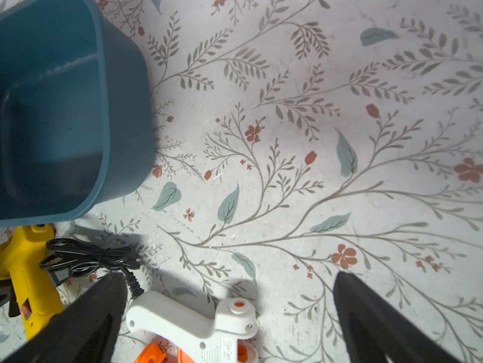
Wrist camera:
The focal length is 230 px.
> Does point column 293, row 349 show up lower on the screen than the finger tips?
yes
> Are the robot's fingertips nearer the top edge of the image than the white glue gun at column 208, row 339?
yes
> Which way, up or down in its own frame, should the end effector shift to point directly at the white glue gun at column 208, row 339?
down
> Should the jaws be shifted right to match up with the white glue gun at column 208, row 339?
no
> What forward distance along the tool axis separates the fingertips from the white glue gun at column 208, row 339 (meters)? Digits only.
0.033
